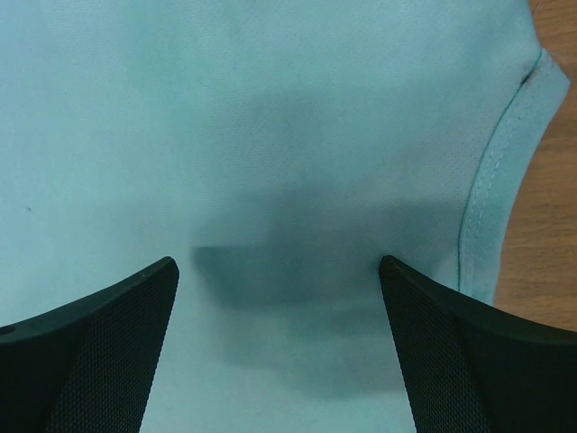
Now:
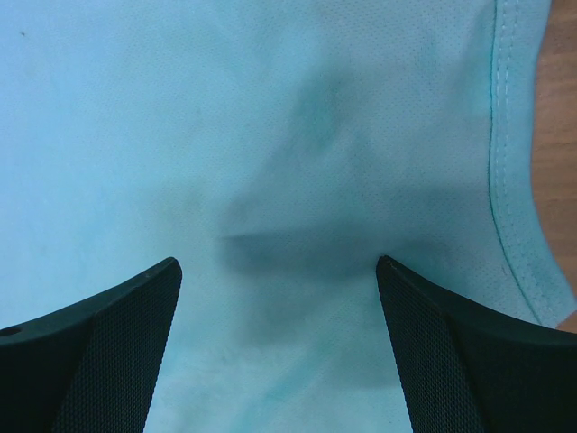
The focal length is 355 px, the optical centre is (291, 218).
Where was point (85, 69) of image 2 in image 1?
[146, 88]
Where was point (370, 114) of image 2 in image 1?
[466, 154]
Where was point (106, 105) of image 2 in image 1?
[168, 127]
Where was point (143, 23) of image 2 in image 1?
[224, 45]
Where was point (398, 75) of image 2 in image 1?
[498, 118]
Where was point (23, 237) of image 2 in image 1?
[41, 270]
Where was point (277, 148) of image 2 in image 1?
[364, 183]
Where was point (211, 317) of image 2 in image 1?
[268, 359]
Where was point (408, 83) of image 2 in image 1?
[508, 126]
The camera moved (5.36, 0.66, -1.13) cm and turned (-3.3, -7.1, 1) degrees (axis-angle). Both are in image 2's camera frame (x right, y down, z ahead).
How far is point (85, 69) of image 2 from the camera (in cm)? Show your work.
In image 1: (146, 88)
Lens distortion: small
Without the rotation = (146, 88) rotated by (3.3, 7.1, -1) degrees = (190, 72)
Disparity in x = 190 - 85 = 105 px
Pixels from centre = 190 - 291 = -101 px
Depth = (focal length · move right - pixels from centre · move ahead) / disparity = (355 · 5.36 - (-101) · (-1.13)) / 105 = (1902.8 - 114.13) / 105 = 1788.67 / 105 = 17.0 cm
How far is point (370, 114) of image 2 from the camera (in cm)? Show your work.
In image 1: (466, 154)
Lens distortion: small
Without the rotation = (466, 154) rotated by (3.3, 7.1, -1) degrees = (526, 123)
Disparity in x = 526 - 370 = 156 px
Pixels from centre = 526 - 291 = 235 px
Depth = (focal length · move right - pixels from centre · move ahead) / disparity = (355 · 5.36 - 235 · (-1.13)) / 156 = (1902.8 - (-265.55)) / 156 = 2168.35 / 156 = 13.9 cm
